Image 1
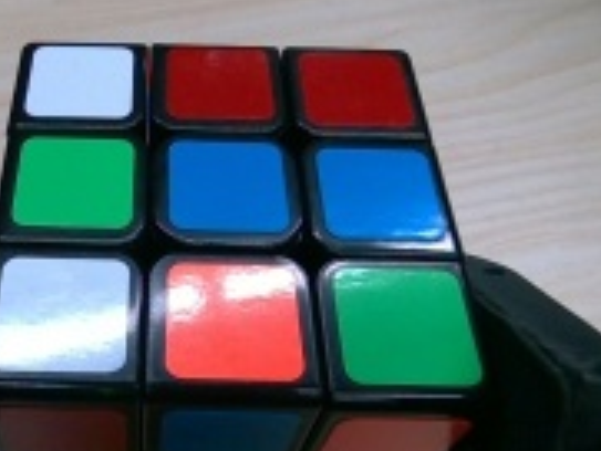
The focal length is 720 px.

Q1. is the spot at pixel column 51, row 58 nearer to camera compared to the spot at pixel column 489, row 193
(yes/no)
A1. Yes.

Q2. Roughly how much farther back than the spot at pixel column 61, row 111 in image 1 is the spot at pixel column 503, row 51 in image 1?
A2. 17 centimeters.

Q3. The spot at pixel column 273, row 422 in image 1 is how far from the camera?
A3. 7 centimeters.

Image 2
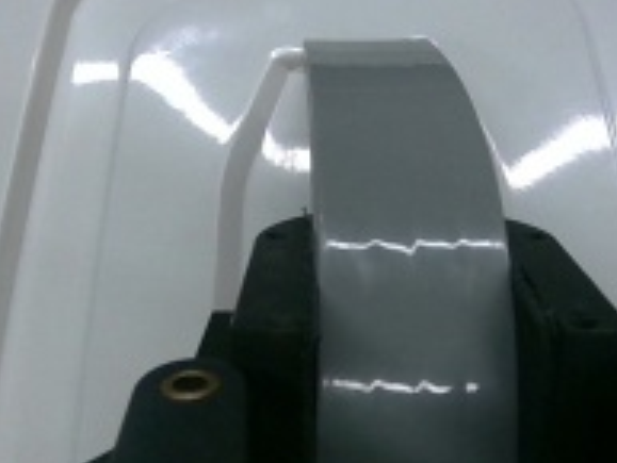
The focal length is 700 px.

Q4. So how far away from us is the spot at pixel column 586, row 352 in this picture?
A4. 7 centimeters.

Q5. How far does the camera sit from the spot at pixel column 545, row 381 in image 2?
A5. 7 centimeters.

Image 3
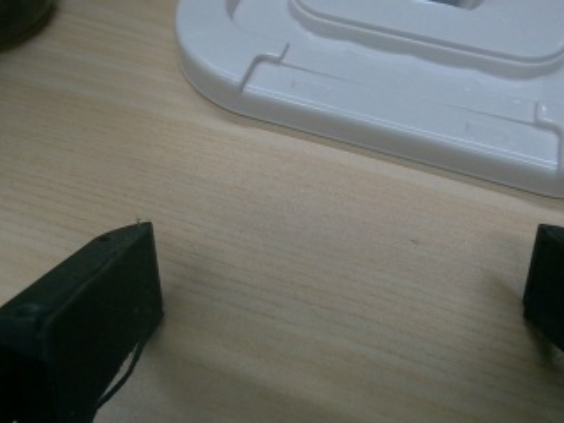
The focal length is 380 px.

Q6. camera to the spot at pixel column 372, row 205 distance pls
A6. 11 centimeters.

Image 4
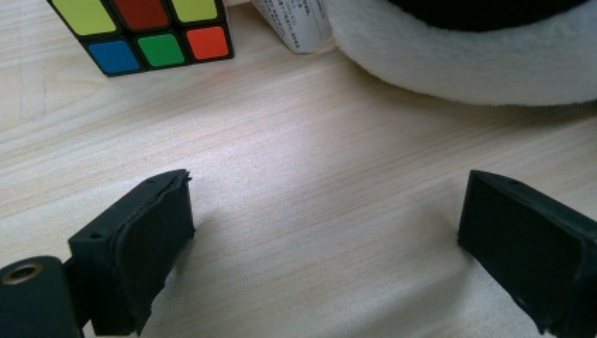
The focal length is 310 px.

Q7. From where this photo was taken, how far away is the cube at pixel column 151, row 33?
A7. 12 centimeters.

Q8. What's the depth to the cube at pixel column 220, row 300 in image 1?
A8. 8 centimeters.

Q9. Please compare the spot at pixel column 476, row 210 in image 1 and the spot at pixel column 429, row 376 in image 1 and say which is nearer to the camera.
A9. The spot at pixel column 429, row 376 in image 1.

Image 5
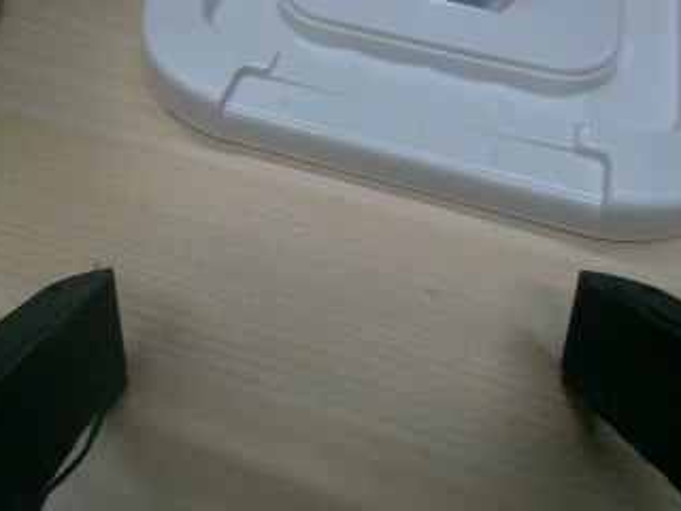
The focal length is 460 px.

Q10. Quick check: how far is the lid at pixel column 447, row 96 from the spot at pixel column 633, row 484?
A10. 10 centimeters.

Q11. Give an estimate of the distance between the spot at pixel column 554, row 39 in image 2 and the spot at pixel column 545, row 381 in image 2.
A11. 11 centimeters.

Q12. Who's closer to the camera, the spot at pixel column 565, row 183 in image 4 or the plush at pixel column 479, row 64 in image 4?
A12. The plush at pixel column 479, row 64 in image 4.

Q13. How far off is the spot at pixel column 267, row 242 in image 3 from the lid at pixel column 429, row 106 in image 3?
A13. 6 centimeters.

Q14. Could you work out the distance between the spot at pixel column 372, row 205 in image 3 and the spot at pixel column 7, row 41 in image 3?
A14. 15 centimeters.

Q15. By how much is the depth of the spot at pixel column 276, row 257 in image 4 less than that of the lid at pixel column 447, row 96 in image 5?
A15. 3 centimeters.

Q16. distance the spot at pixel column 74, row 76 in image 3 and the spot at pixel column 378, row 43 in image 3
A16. 11 centimeters.

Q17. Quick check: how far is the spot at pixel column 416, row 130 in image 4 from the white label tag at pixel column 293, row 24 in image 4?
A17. 6 centimeters.

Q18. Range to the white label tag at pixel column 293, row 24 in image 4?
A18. 12 centimeters.

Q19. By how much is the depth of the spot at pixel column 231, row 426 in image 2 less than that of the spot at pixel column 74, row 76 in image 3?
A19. 7 centimeters.

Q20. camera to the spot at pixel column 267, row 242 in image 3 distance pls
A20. 10 centimeters.

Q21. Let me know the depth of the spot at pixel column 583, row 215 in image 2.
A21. 14 centimeters.

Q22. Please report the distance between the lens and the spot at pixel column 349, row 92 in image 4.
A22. 13 centimeters.

